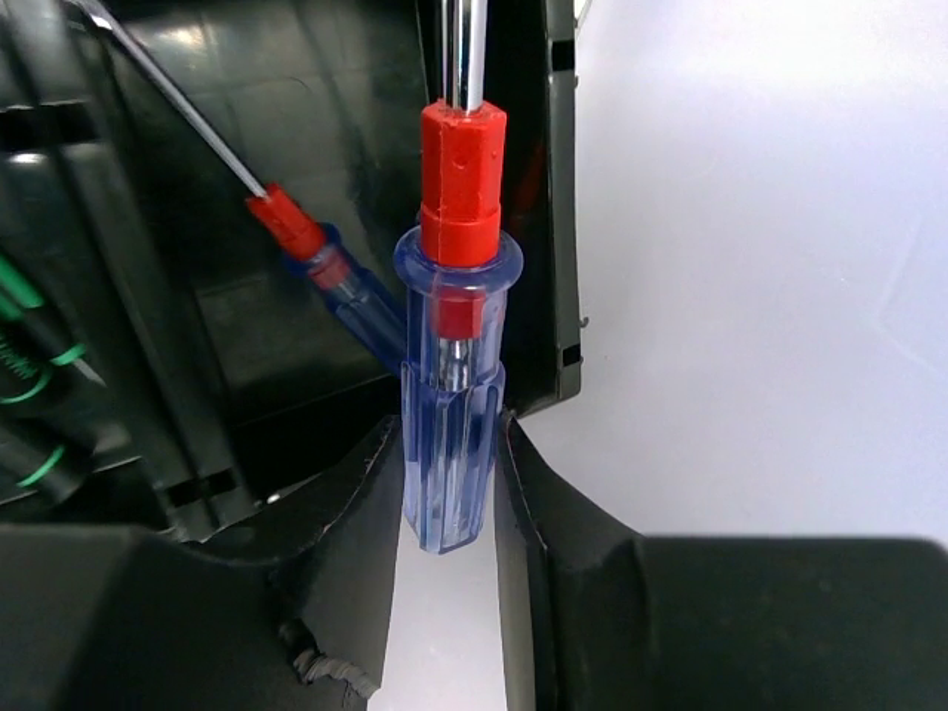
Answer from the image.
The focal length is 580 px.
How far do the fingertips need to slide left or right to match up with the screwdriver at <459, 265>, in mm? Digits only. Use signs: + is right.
+4
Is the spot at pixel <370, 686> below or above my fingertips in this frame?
below
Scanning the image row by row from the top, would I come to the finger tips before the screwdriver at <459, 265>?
no
